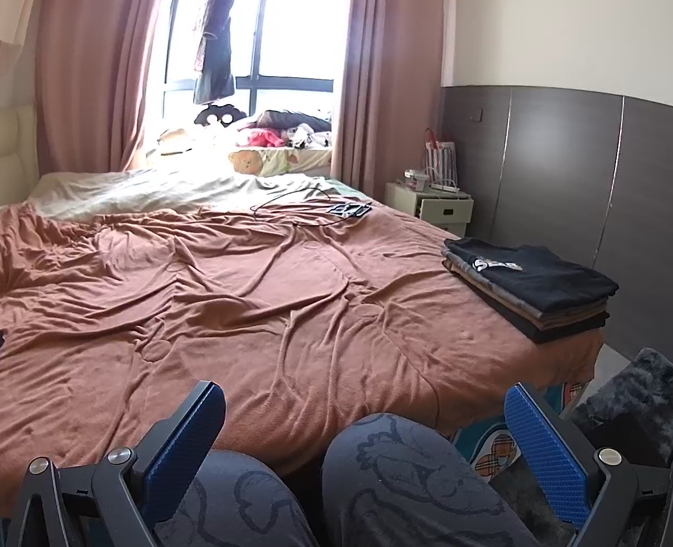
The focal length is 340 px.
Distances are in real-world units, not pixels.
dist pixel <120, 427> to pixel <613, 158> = 1.81 meters.
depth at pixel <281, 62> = 2.47 meters.
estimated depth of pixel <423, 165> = 2.12 meters.
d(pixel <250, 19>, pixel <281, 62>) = 0.49 meters.
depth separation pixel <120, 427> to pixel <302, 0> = 1.90 meters.
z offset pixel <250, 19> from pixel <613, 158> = 1.10 meters.
